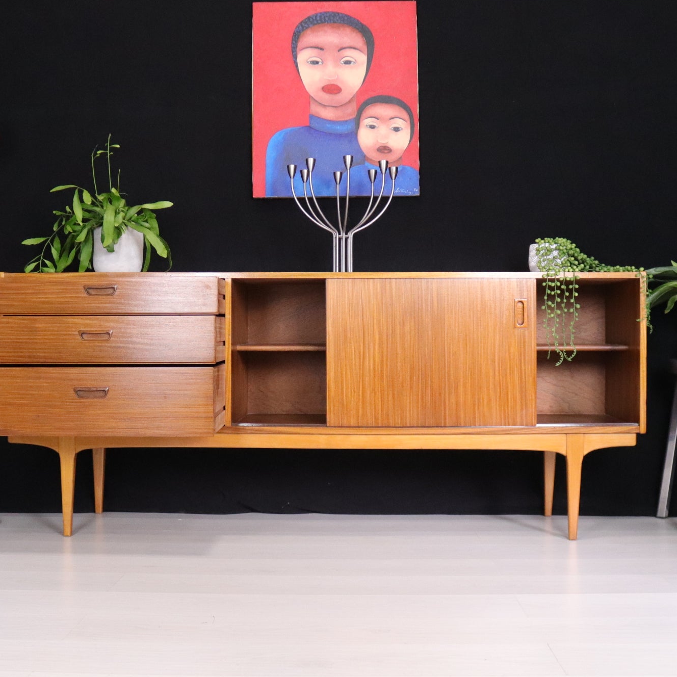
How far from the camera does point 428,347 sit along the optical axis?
93.0 inches

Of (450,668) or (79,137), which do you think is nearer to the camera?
(450,668)

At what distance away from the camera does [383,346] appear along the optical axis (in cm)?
237

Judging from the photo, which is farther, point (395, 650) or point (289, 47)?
point (289, 47)

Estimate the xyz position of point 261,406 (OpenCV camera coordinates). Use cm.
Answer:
(-28, 25, 280)

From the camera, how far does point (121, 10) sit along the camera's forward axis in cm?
282

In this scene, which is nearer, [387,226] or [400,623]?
[400,623]

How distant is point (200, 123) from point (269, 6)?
1.60 ft

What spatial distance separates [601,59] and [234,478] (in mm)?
2012

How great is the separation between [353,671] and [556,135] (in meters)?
2.05

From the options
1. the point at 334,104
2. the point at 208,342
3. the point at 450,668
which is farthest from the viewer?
the point at 334,104

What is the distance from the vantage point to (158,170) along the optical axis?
2.82 m

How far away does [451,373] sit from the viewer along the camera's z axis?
236cm

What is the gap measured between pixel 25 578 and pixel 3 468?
0.92 meters

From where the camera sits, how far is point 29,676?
1411mm

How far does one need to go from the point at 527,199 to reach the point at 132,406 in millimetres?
1560

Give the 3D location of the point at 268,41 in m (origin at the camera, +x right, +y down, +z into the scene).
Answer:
(-0.25, -1.08, 2.78)

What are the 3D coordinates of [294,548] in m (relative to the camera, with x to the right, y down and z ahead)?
(-0.13, 0.64, 2.33)

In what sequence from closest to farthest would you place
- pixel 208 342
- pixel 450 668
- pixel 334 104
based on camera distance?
1. pixel 450 668
2. pixel 208 342
3. pixel 334 104

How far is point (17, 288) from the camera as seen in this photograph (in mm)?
2265

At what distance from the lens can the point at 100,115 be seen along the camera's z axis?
2.83m

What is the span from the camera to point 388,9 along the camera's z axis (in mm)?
2768

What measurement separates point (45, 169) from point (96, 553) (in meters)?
1.43
